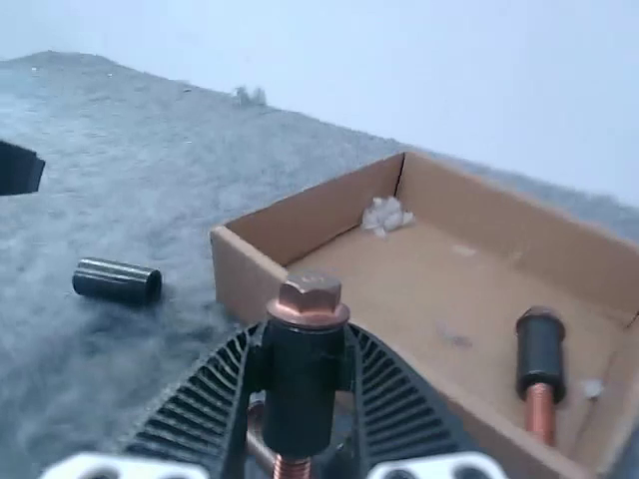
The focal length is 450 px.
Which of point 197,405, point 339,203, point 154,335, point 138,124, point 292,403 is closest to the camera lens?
point 197,405

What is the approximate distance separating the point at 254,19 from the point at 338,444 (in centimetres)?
38.6

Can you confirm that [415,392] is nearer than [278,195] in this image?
Yes

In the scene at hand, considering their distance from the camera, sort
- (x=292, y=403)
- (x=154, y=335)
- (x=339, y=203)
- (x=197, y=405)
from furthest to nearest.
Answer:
(x=339, y=203) > (x=154, y=335) > (x=292, y=403) > (x=197, y=405)

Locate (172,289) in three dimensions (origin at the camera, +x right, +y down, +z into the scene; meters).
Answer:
(-0.066, 0.026, 0.211)

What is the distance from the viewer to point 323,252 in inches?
9.62

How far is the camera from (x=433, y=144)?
391mm

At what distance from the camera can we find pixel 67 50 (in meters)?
0.544

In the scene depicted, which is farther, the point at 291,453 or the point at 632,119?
the point at 632,119

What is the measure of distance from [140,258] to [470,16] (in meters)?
0.294

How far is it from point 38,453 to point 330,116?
0.350 metres

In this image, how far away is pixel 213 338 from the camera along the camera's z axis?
7.42 inches

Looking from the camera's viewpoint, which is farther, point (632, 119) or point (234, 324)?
point (632, 119)

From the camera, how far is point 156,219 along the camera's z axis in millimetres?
260

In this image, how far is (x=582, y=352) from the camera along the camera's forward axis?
203 millimetres

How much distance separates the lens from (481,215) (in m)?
0.252

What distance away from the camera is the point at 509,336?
8.01 inches

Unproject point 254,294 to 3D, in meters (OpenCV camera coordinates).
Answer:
(-0.024, 0.024, 0.182)

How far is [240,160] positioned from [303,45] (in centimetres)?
14.2

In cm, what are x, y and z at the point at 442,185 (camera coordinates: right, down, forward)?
(7.5, -2.9, 26.3)

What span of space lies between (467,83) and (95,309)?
1.026 feet

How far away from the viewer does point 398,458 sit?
0.076m

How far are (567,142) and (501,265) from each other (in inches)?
6.26
